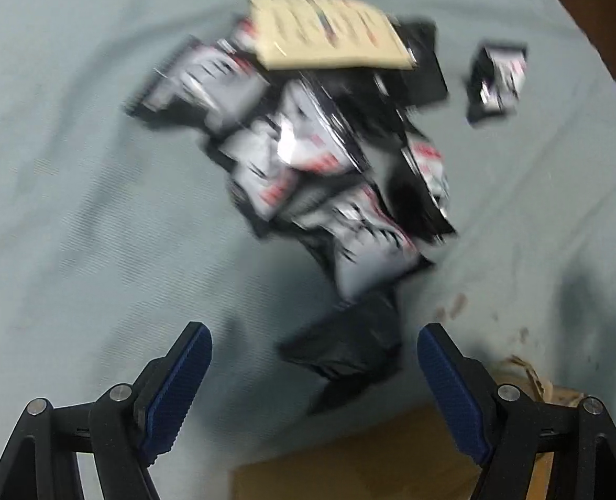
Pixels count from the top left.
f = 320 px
The distance between the lens and the black packet at pixel <344, 354> is 120 millimeters.
The depth of the beige packet at pixel <325, 32> is 124 millimeters.
From the camera's viewpoint, the farther of the surface at <425, 409> and the surface at <523, 410> is the surface at <425, 409>.
The surface at <382, 209> lies at roughly 137 millimeters from the camera.
